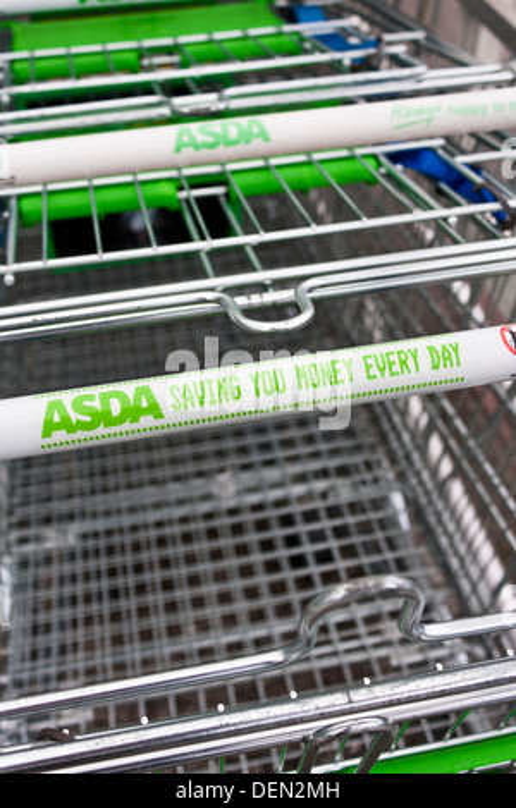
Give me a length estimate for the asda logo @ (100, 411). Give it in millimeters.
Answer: That's around 87 mm.
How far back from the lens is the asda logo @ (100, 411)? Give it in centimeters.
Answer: 78.5 cm.
